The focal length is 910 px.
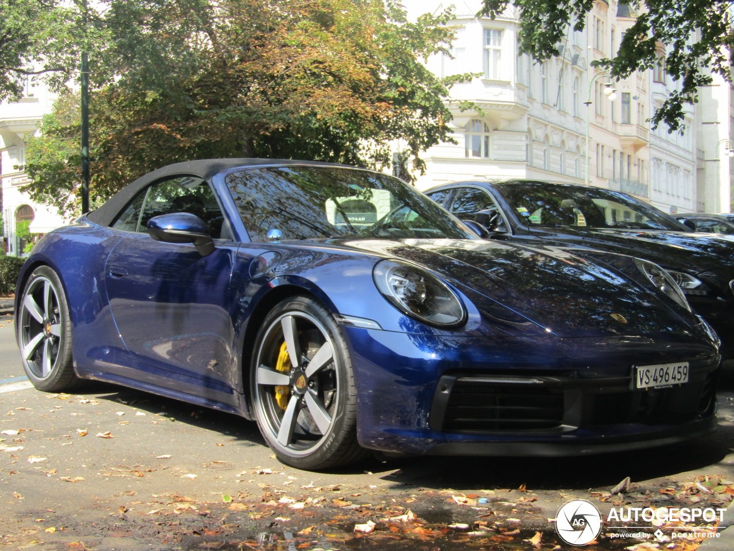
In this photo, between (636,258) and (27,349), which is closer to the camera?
(636,258)

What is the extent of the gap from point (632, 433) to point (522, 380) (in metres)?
0.53

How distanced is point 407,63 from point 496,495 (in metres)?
22.2

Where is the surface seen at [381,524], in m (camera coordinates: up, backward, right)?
(-0.85, -3.09, 0.05)

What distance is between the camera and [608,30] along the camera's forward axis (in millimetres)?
54500

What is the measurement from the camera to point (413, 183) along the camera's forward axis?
32.7 m

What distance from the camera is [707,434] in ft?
12.8

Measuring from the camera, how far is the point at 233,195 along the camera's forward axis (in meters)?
4.56

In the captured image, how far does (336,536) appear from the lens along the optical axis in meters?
2.95

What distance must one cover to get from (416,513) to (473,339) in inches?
26.4

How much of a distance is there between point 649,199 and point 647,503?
62.3 m

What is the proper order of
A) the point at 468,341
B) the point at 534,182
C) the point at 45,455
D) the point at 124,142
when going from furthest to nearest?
the point at 124,142, the point at 534,182, the point at 45,455, the point at 468,341

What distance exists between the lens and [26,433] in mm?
4680

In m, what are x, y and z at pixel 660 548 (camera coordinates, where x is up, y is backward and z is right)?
(-0.84, -2.78, 0.90)

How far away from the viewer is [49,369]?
224 inches

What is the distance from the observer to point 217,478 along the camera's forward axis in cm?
378

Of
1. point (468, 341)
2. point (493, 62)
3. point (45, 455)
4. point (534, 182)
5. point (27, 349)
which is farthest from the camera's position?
point (493, 62)

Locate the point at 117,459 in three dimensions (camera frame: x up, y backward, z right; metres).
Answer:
(-0.84, -4.14, -1.14)

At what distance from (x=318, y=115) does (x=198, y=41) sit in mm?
3467

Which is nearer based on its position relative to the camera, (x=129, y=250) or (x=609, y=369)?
(x=609, y=369)

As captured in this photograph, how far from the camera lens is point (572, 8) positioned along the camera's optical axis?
13.6 meters

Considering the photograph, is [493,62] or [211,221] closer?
[211,221]

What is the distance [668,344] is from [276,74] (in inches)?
725
